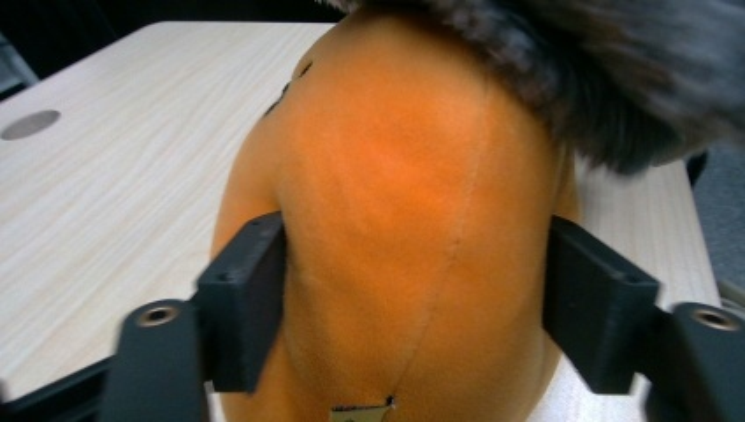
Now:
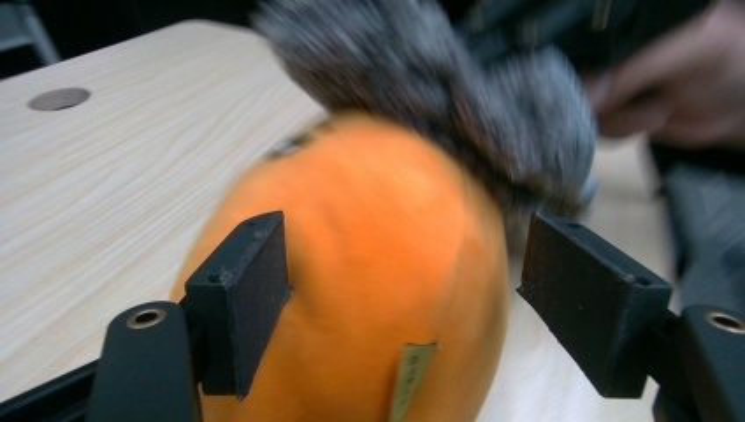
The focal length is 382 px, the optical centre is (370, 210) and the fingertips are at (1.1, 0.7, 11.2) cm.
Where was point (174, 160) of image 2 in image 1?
[149, 163]
